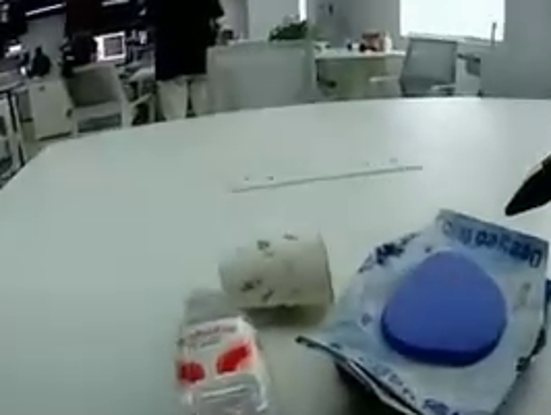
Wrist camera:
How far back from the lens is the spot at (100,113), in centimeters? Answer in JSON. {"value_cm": 270.8}
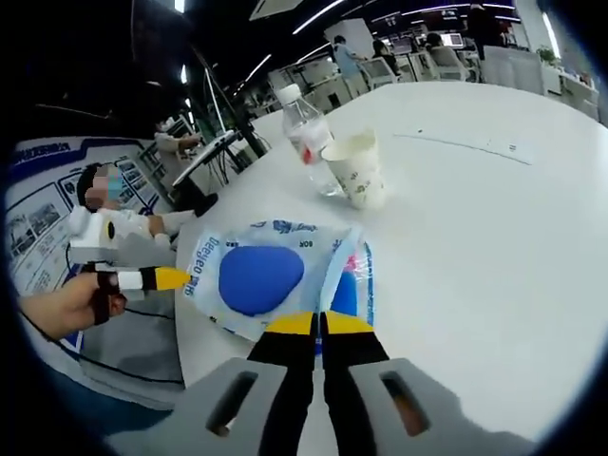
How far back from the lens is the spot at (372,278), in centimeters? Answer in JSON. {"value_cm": 18.7}
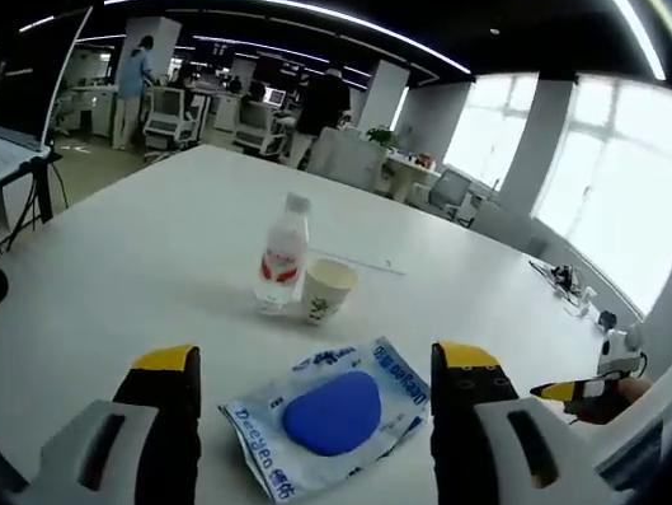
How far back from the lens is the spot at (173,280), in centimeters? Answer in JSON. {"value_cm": 34.0}
